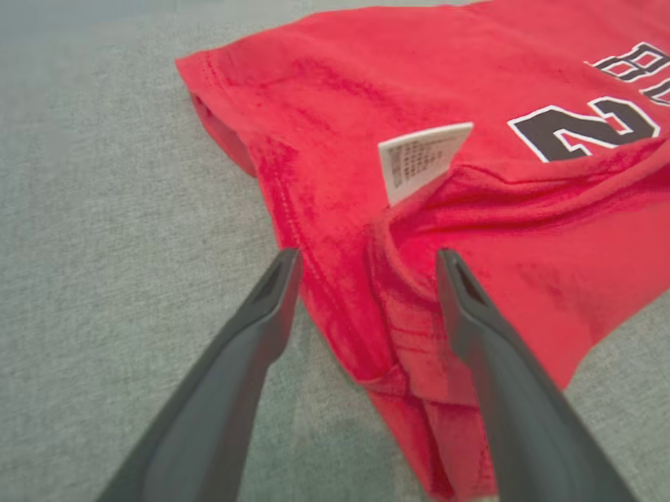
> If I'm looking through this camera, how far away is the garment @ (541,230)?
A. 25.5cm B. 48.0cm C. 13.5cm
C
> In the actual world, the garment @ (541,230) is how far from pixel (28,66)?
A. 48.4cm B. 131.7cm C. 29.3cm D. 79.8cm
C
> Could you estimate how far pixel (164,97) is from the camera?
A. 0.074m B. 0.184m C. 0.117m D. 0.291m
B
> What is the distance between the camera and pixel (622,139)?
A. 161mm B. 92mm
A
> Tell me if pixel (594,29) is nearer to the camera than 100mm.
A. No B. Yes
A
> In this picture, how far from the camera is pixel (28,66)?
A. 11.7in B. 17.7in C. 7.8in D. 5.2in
C
